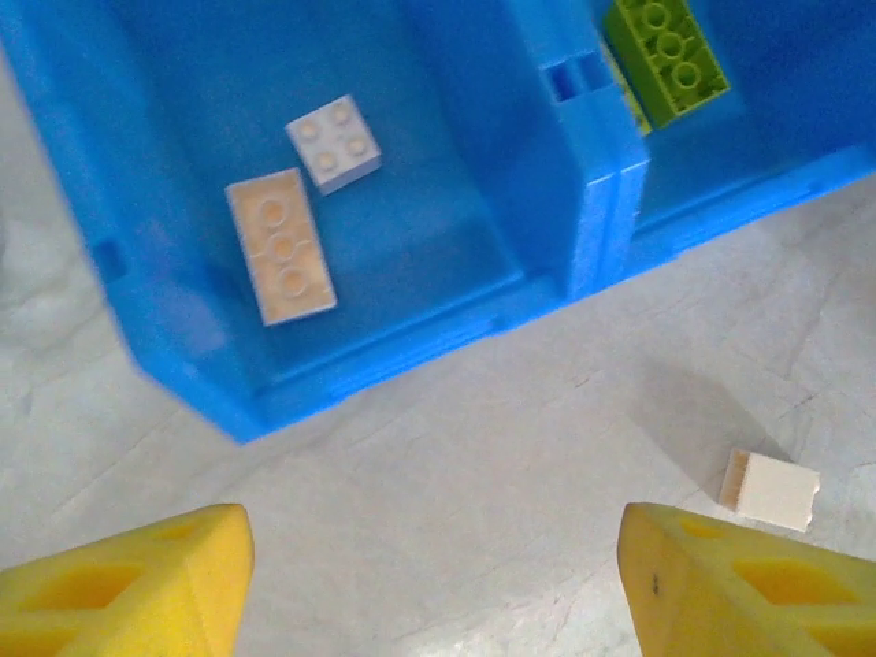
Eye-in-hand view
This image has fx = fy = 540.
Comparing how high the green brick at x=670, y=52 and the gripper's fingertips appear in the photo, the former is higher.
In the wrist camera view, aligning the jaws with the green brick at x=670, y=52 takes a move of 12 centimetres right and 8 centimetres up.
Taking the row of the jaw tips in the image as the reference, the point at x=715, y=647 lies below it.
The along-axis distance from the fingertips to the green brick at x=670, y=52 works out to 23 centimetres.
